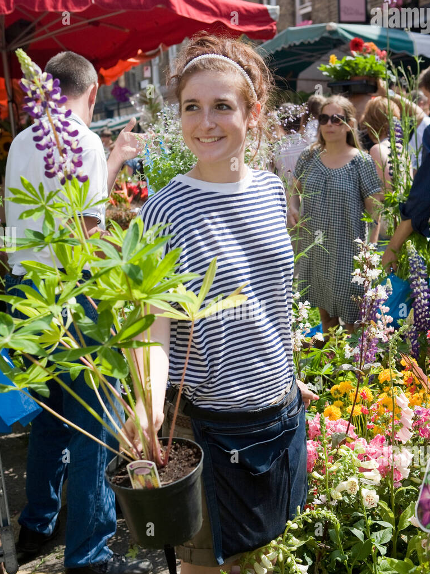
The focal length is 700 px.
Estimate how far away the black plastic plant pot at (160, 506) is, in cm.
126.3
